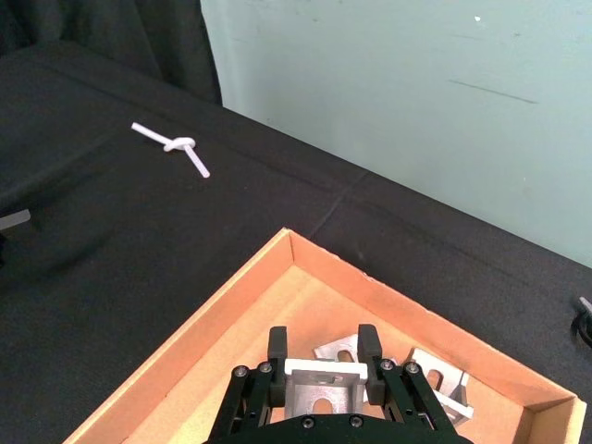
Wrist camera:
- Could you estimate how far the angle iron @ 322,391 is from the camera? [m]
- Around 0.147 meters.
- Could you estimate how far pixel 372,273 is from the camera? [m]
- Around 0.287 meters.
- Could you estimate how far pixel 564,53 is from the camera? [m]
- Around 0.442 meters.
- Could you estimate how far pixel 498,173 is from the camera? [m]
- Around 0.598 meters.
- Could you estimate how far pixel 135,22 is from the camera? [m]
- Around 0.647 meters.
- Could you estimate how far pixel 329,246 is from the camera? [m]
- Around 0.305 meters.
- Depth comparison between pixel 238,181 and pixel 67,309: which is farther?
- Pixel 238,181.
